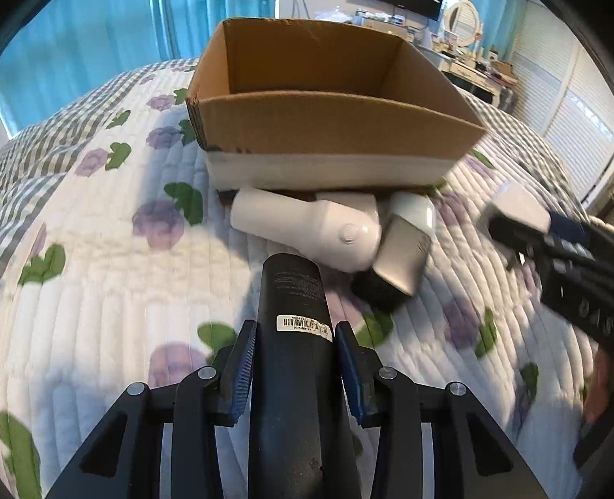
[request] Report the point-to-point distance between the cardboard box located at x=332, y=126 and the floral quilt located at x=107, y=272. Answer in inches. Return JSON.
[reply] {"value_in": 6.6}
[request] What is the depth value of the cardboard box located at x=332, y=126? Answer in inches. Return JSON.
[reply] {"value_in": 5.1}
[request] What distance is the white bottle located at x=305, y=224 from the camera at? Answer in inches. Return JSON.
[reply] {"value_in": 5.9}
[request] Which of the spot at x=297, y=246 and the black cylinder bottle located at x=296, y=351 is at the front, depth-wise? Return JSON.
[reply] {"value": "black cylinder bottle located at x=296, y=351"}
